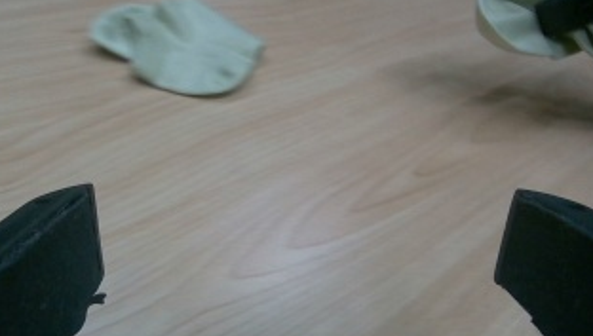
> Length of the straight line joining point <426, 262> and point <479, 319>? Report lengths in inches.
It's about 1.2 inches.
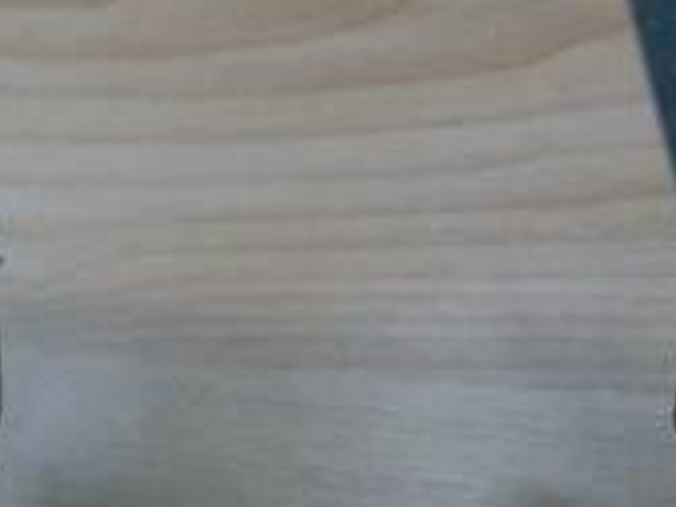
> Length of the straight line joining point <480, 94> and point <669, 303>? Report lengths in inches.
It's about 1.9 inches.
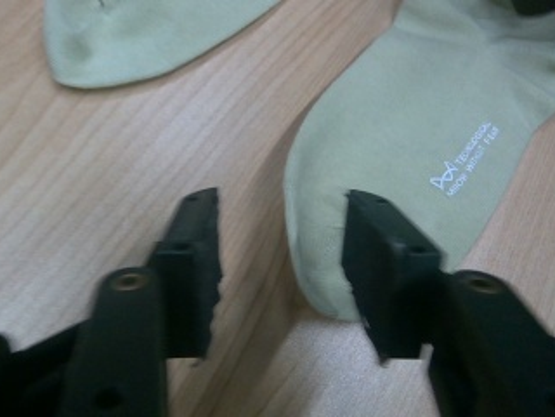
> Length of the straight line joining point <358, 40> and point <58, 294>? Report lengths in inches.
It's about 6.2 inches.
